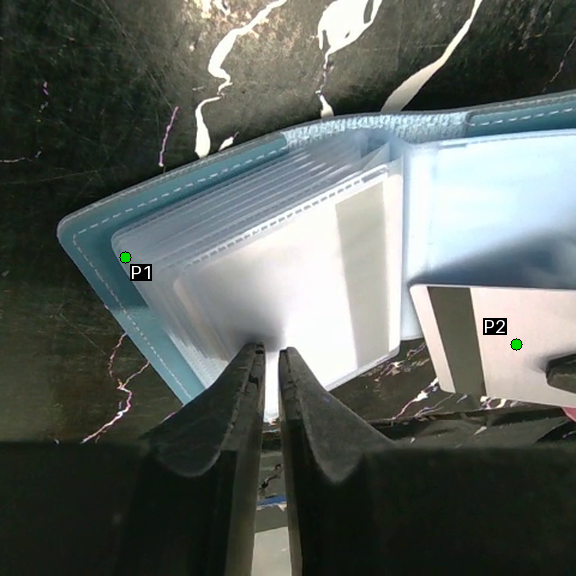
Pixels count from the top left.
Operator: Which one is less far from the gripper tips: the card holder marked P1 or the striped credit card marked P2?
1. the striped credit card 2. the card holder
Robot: 2
